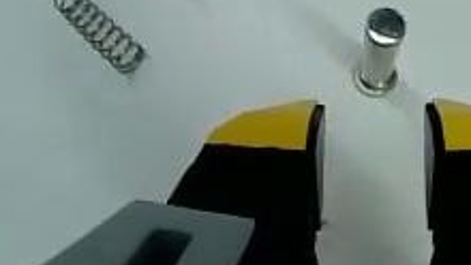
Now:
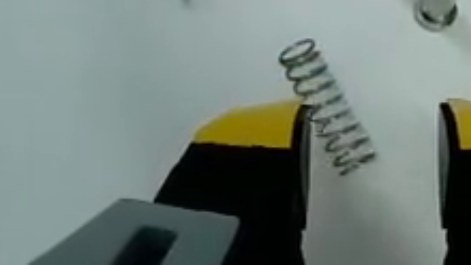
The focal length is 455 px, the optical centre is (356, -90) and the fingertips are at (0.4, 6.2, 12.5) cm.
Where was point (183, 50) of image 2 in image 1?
[127, 119]
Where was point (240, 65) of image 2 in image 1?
[183, 132]
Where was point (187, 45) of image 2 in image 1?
[131, 115]
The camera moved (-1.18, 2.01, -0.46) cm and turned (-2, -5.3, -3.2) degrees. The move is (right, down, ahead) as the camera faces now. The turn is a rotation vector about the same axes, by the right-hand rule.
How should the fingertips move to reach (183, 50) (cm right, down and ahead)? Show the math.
In image 1: (127, 119)
Lens distortion: too large to triangulate
Estimated depth ≈ 16.9 cm
Right of the camera ≈ -7.1 cm
Down from the camera ≈ 5.7 cm
Offset = (right, down, depth) − fingertips = (-7.1, 5.7, 16.9) − (0.4, 6.2, 12.5) = (-7.5, -0.5, 4.4) cm
Between the fingers? no
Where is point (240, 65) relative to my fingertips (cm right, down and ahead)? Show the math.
In image 1: (183, 132)
Lens distortion: too large to triangulate
Estimated depth ≈ 16.5 cm
Right of the camera ≈ -4.5 cm
Down from the camera ≈ 6.0 cm
Offset = (right, down, depth) − fingertips = (-4.5, 6.0, 16.5) − (0.4, 6.2, 12.5) = (-4.9, -0.2, 4.0) cm
Between the fingers? no
